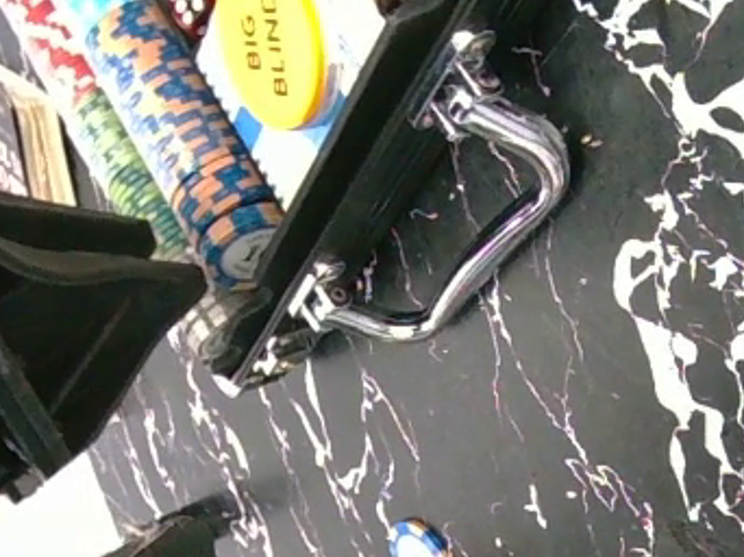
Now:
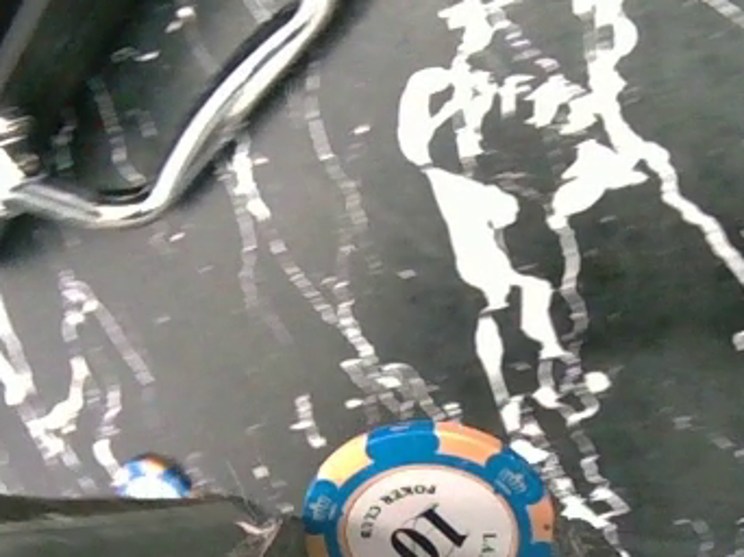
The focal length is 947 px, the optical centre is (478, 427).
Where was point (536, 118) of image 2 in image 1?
[716, 283]
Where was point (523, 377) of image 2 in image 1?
[702, 487]
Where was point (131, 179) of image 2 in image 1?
[415, 304]
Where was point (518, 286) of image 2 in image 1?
[701, 412]
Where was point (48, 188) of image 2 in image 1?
[352, 313]
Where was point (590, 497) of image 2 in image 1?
out of view
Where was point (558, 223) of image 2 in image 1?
[732, 365]
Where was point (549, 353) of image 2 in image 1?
[725, 470]
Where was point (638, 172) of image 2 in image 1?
out of view
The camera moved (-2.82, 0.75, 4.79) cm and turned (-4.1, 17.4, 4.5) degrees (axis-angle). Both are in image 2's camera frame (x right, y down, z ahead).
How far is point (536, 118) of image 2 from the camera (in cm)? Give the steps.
Match in image 1: (716, 283)
Lens distortion: small
With the camera's turn undone = (716, 283) rotated by (4.1, -17.4, -4.5) degrees = (410, 210)
Shift in x = 410 - 536 = -126 px
Pixels from centre = 410 - 478 = -68 px
Depth = (focal length × move right - pixels from centre × move ahead) / shift = (947 × (-2.82) - (-68) × 4.79) / (-126) = (-2670.54 - (-325.72)) / (-126) = -2344.82 / (-126) = 18.6 cm
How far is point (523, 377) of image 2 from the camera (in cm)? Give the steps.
Match in image 1: (702, 487)
Lens distortion: small
With the camera's turn undone = (702, 487) rotated by (4.1, -17.4, -4.5) degrees = (412, 412)
Shift in x = 412 - 523 = -111 px
Pixels from centre = 412 - 478 = -66 px
Depth = (focal length × move right - pixels from centre × move ahead) / shift = (947 × (-2.82) - (-66) × 4.79) / (-111) = (-2670.54 - (-316.14)) / (-111) = -2354.4 / (-111) = 21.2 cm
